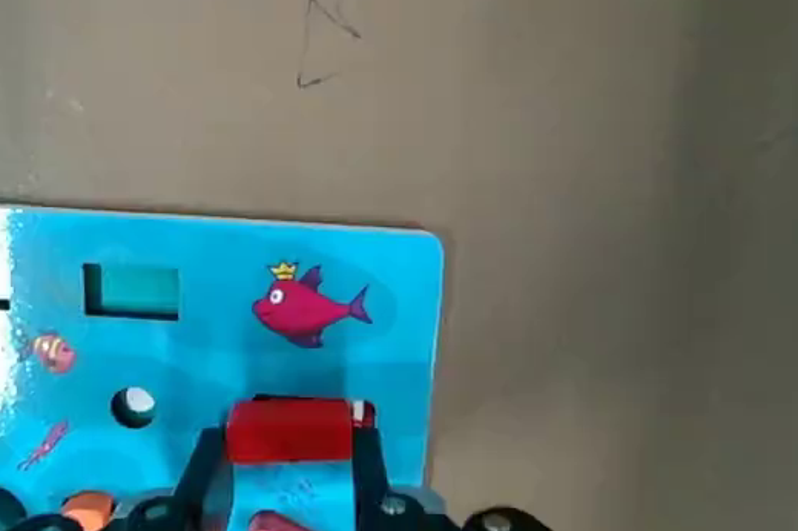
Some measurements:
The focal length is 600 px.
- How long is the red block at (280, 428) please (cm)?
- 3.1 centimeters
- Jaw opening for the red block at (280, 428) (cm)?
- 1.6 centimeters
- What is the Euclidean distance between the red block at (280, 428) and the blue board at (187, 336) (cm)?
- 3.5 centimeters
